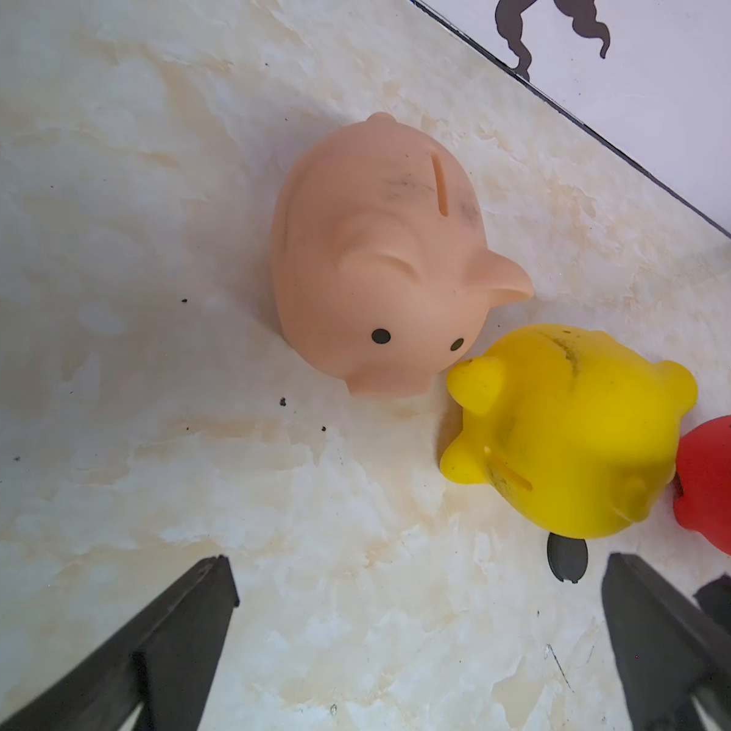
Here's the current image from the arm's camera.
**Question:** offset fingertips→the peach piggy bank at [392, 280], gripper frame, all three axes
Report lengths in cm. Reply in plain English.
**Answer:** It needs 0.8 centimeters to the left, 4.3 centimeters up and 8.0 centimeters forward.

**Question:** Must the end effector translate rightward to align with the red piggy bank at [729, 504]?
**Answer:** Yes

**Question:** need to line the fingers up with the yellow piggy bank at [575, 412], which way, left or right? Reply in plain English.
**Answer:** For the yellow piggy bank at [575, 412], it's right.

**Question:** Forward gap along the gripper's pointing direction between gripper tips and the yellow piggy bank at [575, 412]? Report lengths in cm. Reply in plain English.
**Answer:** Around 9.1 centimeters forward.

**Question:** how far forward along the gripper's pointing direction is the red piggy bank at [729, 504] relative to the finger tips
Report lengths in cm. Reply in plain English.
**Answer:** I'd say 17.7 centimeters.

